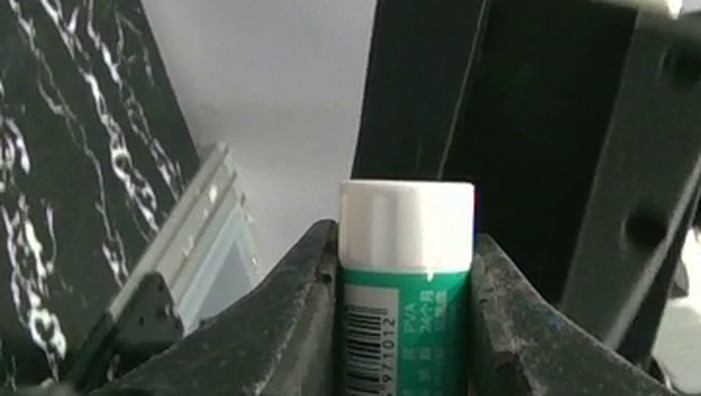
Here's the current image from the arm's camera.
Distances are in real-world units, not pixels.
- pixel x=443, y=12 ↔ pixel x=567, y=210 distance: 2 in.
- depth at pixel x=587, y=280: 6 in.
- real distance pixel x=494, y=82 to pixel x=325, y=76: 24 in.
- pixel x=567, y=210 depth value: 7 in.
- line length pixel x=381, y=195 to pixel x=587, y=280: 2 in.
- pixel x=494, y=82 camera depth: 7 in.
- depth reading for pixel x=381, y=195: 5 in.
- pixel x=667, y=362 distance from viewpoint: 17 in.
